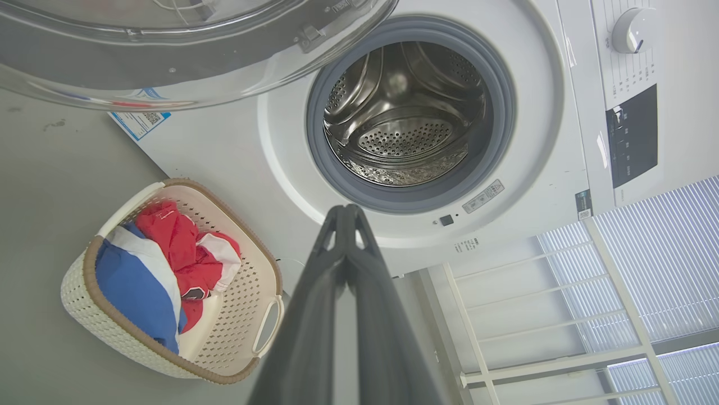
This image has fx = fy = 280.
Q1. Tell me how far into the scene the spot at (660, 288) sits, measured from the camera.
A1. 1.501 m

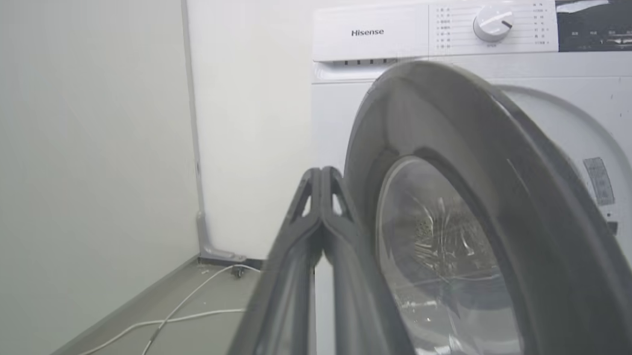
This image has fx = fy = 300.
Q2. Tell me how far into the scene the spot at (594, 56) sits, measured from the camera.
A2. 0.398 m

